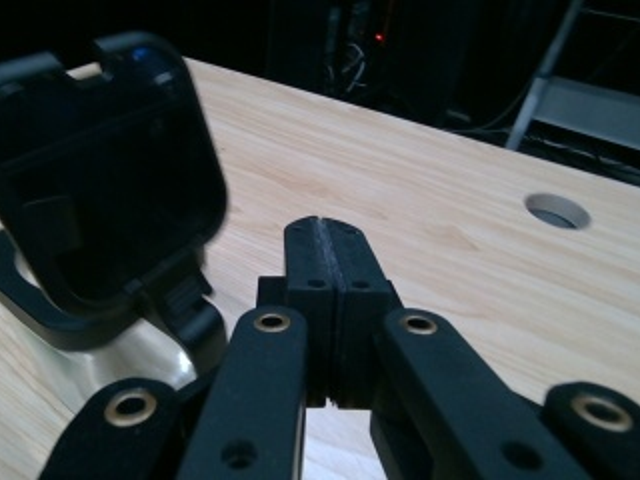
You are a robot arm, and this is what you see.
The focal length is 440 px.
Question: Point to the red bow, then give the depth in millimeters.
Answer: not found

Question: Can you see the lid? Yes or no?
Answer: yes

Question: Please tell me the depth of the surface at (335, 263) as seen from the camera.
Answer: 92 mm

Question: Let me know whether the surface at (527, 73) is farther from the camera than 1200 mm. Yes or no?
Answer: yes

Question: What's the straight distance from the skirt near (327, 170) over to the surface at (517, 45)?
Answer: not in frame

